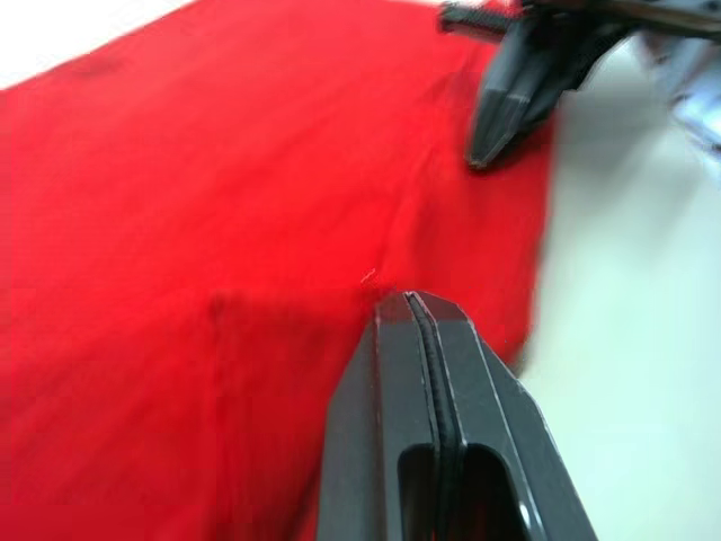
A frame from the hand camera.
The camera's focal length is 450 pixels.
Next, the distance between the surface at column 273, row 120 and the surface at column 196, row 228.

74 mm.

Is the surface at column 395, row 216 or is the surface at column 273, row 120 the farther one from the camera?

The surface at column 273, row 120.

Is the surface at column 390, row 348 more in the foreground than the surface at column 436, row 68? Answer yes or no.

Yes.

